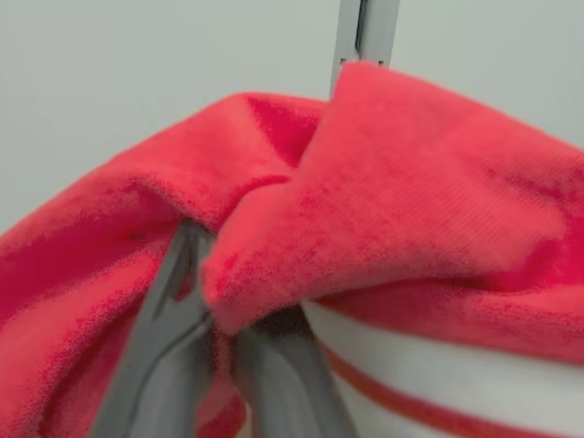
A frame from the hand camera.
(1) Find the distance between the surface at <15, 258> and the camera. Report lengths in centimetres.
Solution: The depth is 9.4 centimetres.
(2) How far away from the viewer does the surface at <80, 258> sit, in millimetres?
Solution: Maybe 92 millimetres.
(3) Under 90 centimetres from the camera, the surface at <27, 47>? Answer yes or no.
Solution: yes
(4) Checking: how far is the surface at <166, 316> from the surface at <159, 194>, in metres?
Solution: Estimated: 0.021 metres.
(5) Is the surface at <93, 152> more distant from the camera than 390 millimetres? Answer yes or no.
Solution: yes
